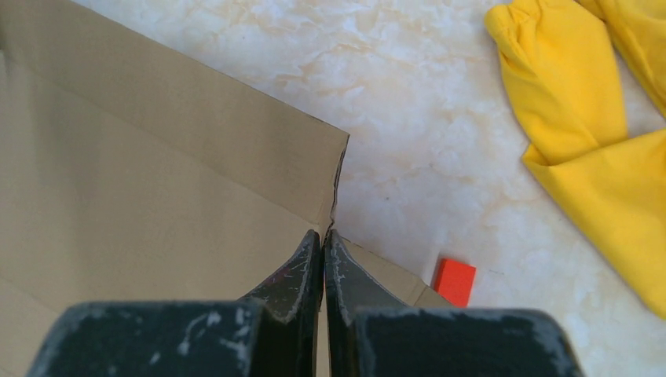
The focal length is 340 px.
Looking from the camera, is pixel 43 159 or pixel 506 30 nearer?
pixel 506 30

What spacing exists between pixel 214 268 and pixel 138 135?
121mm

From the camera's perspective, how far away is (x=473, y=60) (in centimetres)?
29.9

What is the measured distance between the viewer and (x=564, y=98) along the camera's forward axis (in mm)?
260

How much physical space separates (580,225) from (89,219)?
39.7cm

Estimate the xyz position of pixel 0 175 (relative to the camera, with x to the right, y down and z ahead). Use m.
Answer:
(-0.286, -0.013, 0.289)

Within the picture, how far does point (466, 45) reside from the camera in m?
0.302

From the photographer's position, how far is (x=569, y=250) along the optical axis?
0.888 feet

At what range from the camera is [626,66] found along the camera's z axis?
29.1 centimetres

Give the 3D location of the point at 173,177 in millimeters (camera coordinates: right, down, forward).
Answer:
(-125, -10, 264)

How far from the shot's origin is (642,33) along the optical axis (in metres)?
0.259

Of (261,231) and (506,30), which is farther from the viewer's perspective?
(506,30)

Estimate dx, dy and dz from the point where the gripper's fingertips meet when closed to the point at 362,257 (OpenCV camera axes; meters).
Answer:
(0.027, 0.033, 0.125)

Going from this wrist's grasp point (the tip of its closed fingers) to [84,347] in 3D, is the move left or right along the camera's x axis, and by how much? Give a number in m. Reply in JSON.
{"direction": "left", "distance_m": 0.019}

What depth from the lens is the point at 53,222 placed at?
289 millimetres

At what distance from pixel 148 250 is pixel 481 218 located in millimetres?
272

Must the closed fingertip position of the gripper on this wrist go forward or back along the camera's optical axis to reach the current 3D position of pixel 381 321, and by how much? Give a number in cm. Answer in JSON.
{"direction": "back", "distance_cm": 11.6}

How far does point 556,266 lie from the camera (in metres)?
0.269

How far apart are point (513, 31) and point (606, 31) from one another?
79 millimetres

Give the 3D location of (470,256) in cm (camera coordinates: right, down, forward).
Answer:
(11.0, 5.3, 27.3)

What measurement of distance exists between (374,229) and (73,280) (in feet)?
0.837

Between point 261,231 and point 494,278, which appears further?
point 494,278

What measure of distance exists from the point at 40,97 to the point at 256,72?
0.589ft

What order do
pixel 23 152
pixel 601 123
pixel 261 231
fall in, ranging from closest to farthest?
pixel 261 231, pixel 601 123, pixel 23 152

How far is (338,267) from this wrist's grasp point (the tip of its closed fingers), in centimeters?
4.9

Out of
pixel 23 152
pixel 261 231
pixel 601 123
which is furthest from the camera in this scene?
pixel 23 152

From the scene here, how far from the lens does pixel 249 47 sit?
31.0 centimetres
